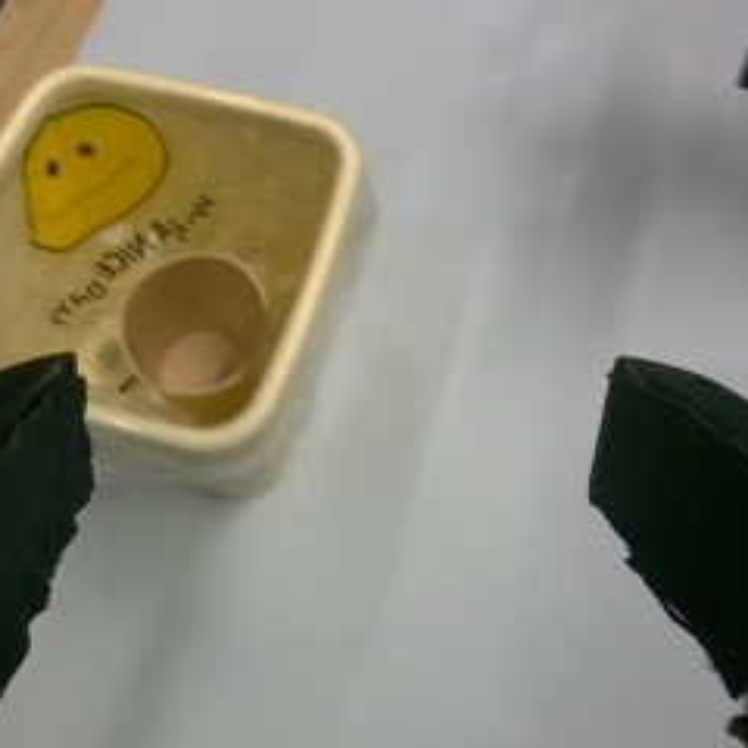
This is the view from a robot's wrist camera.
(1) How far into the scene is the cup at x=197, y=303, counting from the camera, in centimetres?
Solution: 37 centimetres, roughly.
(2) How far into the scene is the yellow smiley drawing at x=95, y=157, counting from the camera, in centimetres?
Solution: 34 centimetres, roughly.
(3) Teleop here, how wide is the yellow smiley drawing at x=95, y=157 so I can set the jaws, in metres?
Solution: About 0.07 metres across.
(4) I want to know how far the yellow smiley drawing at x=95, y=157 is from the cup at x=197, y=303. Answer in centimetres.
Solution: Estimated: 9 centimetres.
